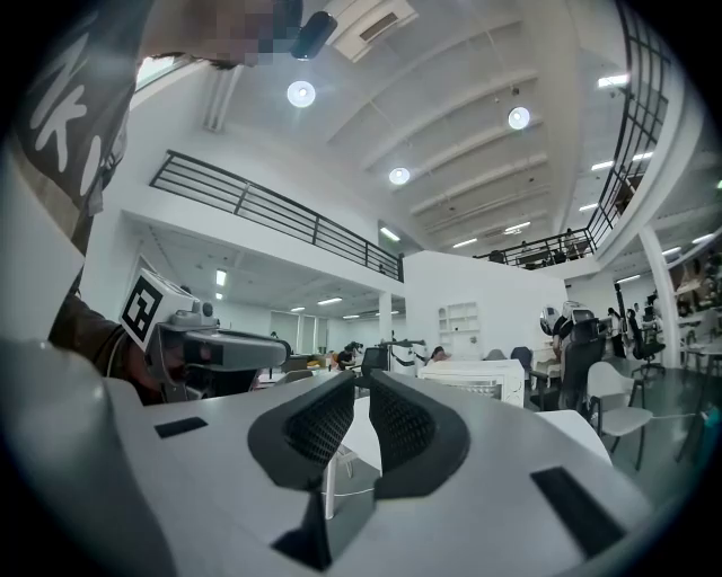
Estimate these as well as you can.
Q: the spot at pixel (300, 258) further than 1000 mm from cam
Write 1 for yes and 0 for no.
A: 1
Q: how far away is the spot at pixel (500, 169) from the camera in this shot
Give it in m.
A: About 4.150 m from the camera.
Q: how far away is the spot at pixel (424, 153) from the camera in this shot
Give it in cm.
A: Around 432.6 cm.
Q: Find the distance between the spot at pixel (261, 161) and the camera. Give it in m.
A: The depth is 2.783 m.
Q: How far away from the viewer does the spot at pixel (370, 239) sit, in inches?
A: Approximately 192.5 in.
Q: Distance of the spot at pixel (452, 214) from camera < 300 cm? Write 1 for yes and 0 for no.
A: 0
